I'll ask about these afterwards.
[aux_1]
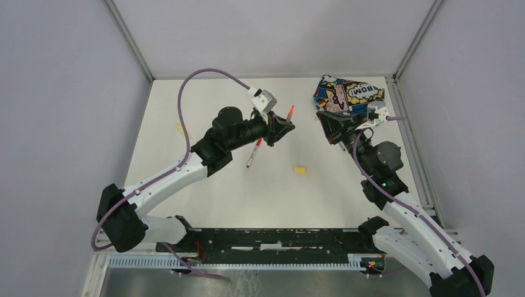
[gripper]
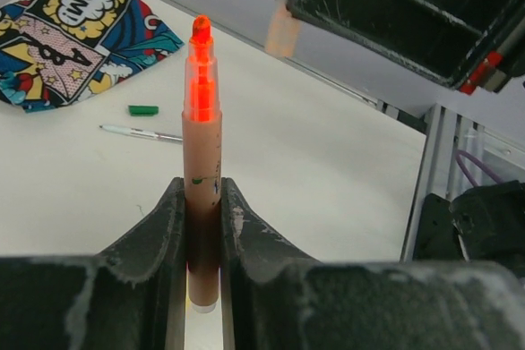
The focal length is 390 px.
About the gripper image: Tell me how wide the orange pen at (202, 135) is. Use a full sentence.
The breadth of the orange pen at (202, 135) is about 0.01 m.
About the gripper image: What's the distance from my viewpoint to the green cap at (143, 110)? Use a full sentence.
The camera depth at the green cap at (143, 110) is 0.54 m.
